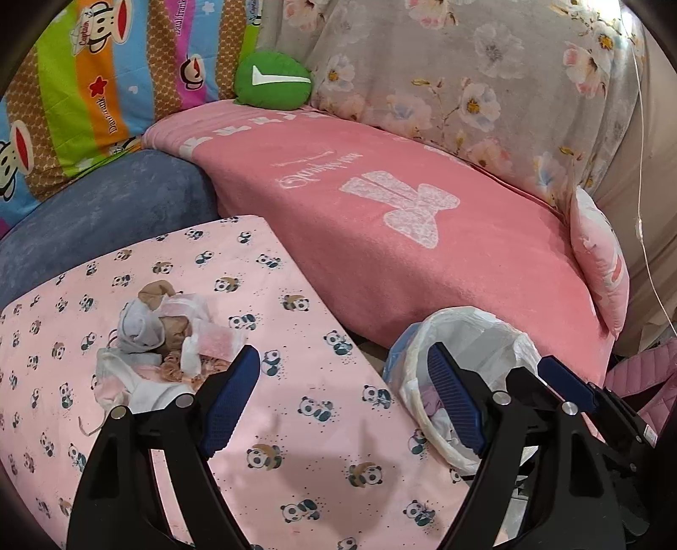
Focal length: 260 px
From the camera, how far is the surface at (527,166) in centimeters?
68.6 cm

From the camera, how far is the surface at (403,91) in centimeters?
76.5 cm

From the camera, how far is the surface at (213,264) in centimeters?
35.1 cm

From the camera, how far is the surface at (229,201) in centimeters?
57.1 cm

